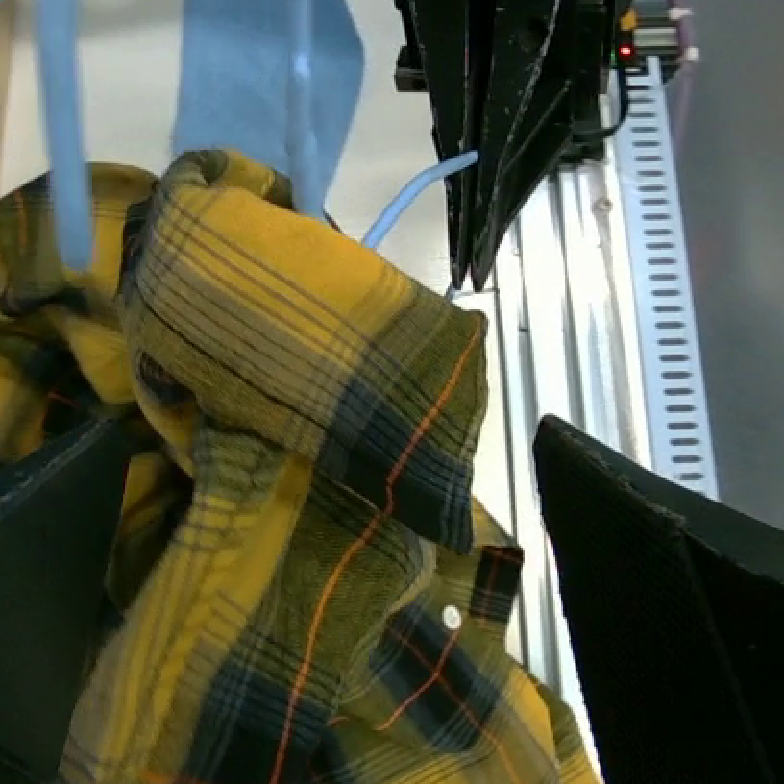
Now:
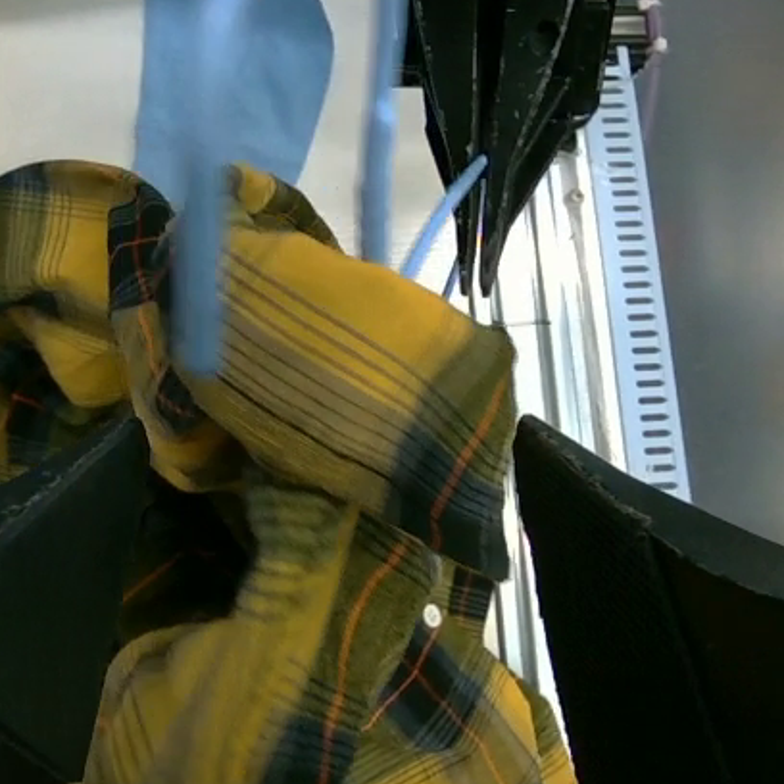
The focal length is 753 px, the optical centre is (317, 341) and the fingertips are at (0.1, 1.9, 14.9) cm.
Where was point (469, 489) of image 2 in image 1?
[431, 461]
